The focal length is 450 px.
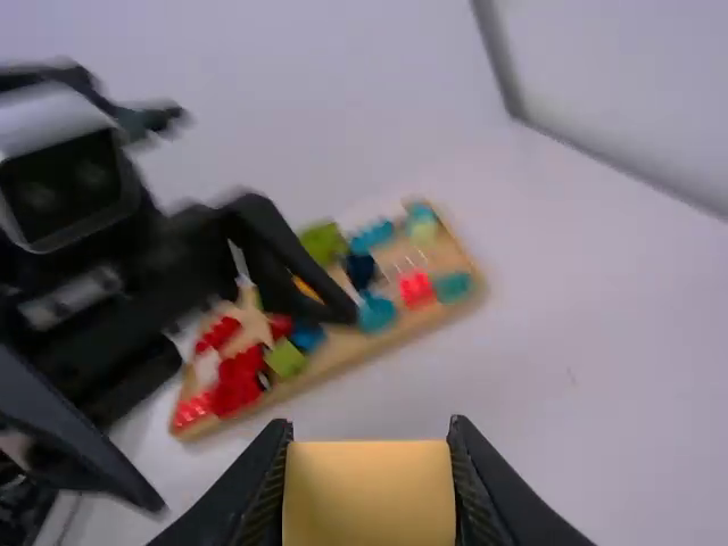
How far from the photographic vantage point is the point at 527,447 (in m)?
0.298

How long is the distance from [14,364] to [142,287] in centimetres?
5.9

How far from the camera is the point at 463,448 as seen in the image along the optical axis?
7.6 cm

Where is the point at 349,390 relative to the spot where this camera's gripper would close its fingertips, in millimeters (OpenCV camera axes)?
(-15, 71, 325)

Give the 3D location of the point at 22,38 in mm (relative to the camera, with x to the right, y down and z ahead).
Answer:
(-470, -329, 606)

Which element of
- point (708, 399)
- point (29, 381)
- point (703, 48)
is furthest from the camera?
point (703, 48)

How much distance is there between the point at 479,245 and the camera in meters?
0.503

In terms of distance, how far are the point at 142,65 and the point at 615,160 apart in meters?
0.657

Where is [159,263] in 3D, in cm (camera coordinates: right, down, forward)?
(-9.0, -0.7, 19.4)

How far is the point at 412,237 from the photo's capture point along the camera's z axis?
1.804 feet

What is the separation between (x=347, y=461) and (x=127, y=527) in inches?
17.62

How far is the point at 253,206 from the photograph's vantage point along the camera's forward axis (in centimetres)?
21.1

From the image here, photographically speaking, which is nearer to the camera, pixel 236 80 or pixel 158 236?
pixel 158 236

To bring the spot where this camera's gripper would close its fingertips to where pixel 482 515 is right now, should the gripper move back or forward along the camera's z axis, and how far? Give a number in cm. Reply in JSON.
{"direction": "back", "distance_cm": 3.0}

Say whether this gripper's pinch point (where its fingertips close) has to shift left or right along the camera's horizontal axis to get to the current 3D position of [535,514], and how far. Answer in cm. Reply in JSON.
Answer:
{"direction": "right", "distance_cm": 2.1}

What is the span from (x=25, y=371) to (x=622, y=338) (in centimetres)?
35.3

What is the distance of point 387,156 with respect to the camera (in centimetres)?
75.7

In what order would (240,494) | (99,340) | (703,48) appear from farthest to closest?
(703,48)
(99,340)
(240,494)

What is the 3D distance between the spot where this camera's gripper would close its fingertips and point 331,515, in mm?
18

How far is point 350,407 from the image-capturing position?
402 mm

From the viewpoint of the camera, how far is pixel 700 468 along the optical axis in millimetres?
244

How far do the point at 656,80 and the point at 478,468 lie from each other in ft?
1.545

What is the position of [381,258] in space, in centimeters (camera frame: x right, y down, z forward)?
(2.1, -2.5, 57.2)

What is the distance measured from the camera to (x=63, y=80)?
154mm

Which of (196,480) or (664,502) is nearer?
(664,502)

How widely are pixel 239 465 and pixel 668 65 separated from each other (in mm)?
475
